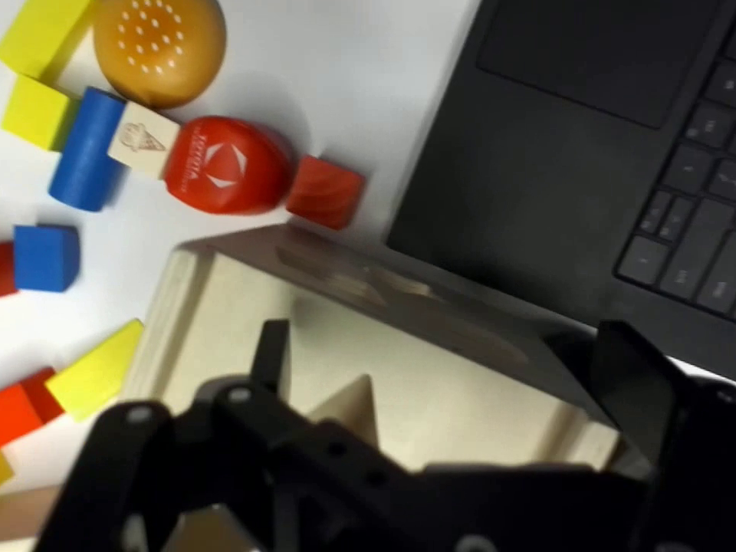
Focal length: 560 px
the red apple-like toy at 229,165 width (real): 0.057m
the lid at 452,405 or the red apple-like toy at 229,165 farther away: the red apple-like toy
